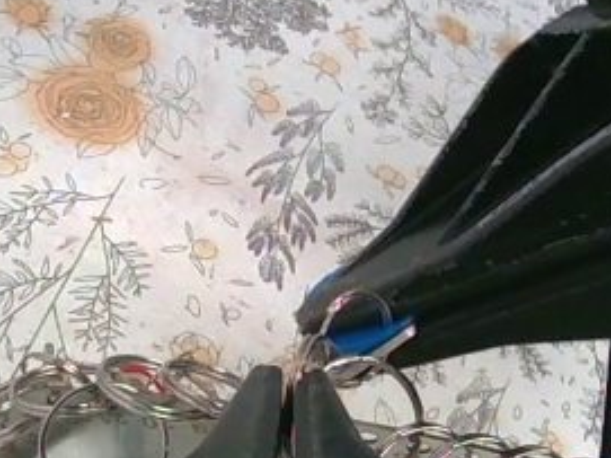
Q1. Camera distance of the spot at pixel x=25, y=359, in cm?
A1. About 26.7 cm from the camera.

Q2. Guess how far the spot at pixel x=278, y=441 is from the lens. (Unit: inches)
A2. Roughly 4.6 in.

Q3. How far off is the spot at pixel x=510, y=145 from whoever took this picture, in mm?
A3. About 163 mm from the camera.

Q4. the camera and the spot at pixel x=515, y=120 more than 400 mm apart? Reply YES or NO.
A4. NO

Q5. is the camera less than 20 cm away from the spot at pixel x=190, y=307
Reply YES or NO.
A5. NO

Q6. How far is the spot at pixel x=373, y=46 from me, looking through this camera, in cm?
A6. That's 43.3 cm.

